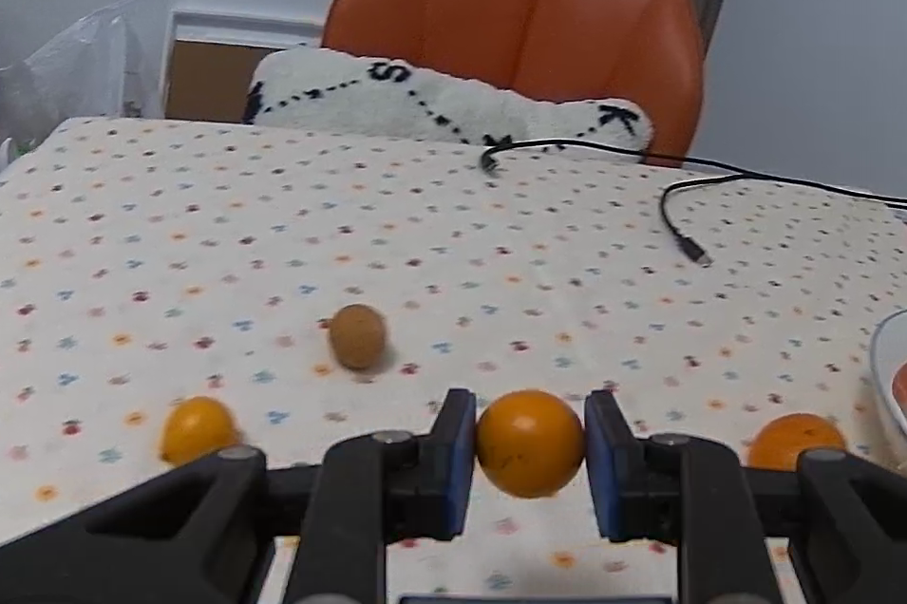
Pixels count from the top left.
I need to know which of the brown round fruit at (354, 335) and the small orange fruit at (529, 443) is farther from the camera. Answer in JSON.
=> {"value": "brown round fruit"}
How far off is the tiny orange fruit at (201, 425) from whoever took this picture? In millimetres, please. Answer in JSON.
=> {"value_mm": 213}
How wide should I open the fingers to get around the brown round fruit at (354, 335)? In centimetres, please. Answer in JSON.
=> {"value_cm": 2.4}
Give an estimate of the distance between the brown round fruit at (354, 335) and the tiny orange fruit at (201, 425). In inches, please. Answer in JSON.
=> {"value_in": 3.1}
